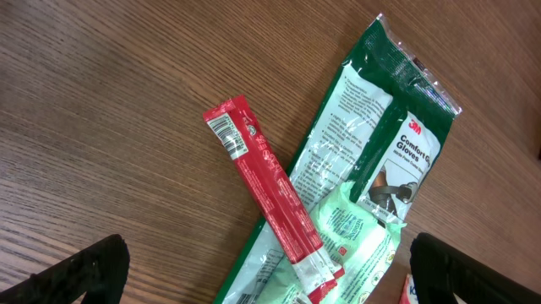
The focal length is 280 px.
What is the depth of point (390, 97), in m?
0.23
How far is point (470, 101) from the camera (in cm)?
28.7
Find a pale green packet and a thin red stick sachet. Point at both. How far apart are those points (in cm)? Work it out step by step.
Pale green packet: pixel (361, 243), depth ≈ 20.3 cm
Thin red stick sachet: pixel (230, 118), depth ≈ 19.1 cm
Gap in the image plane ≈ 13.2 cm
Depth gap = 20.3 − 19.1 = 1.2 cm
Total distance = √(gap in the image plane² + depth gap²) = √(13.2² + 1.2²) = 13.3 cm
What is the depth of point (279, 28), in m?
0.20
